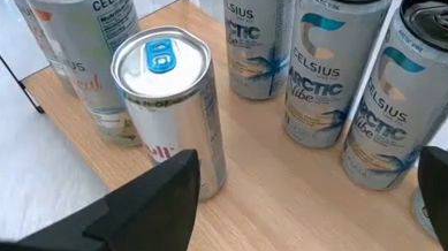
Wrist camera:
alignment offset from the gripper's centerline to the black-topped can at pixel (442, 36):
right: 7.6 centimeters, up: 2.2 centimeters
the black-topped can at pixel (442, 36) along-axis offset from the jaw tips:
9.6 centimeters
